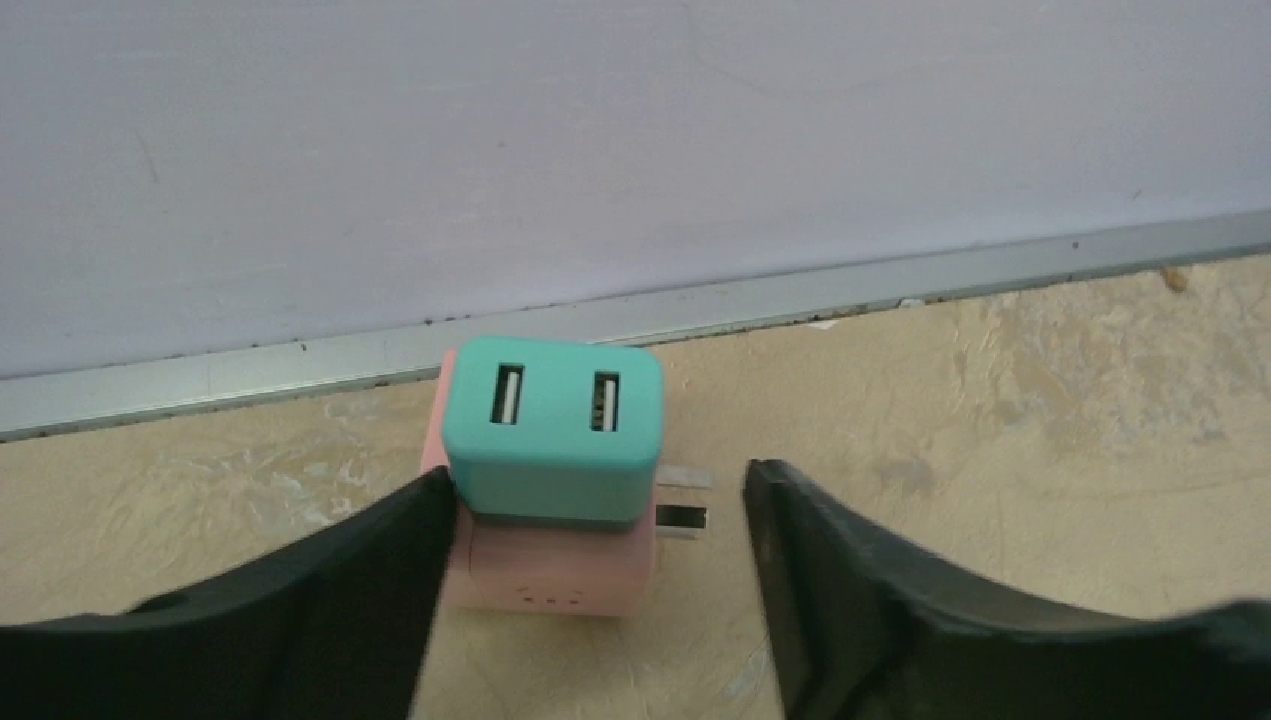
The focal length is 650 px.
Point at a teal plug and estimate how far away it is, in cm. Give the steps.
Position in the image: (553, 408)
Edge pixels: (442, 425), (662, 442)
Size in the image = √((662 - 442)² + (442 - 425)²) = 221 px
Physical size ≈ 3.8 cm
Distance = focal length × physical size / size in the image = 650 × 3.8 / 221 = 11.2 cm
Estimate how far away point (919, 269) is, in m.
0.293
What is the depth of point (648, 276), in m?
0.272
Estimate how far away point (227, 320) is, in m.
0.232
